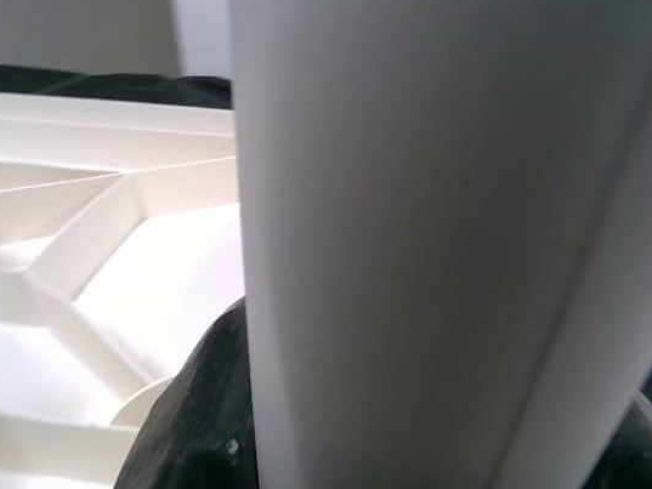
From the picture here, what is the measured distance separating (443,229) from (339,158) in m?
0.012

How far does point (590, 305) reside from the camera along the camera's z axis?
0.049 meters

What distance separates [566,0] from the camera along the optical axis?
1.47 inches

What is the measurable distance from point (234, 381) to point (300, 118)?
35 mm

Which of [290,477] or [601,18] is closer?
[601,18]

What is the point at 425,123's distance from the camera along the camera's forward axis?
0.042m

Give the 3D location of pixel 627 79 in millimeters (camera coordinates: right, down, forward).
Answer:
(25, -14, 40)

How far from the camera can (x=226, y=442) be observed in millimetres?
57

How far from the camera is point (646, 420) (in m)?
0.062

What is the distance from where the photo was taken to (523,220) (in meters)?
0.044

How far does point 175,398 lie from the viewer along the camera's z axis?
0.063m

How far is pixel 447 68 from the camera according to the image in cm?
4.0

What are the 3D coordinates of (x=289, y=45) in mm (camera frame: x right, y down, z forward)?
(-3, -18, 44)

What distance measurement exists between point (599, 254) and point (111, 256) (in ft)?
0.661

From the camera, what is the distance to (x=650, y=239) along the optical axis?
0.046m

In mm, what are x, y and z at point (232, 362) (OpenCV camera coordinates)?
(-12, 16, 65)

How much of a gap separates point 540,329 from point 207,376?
0.133ft
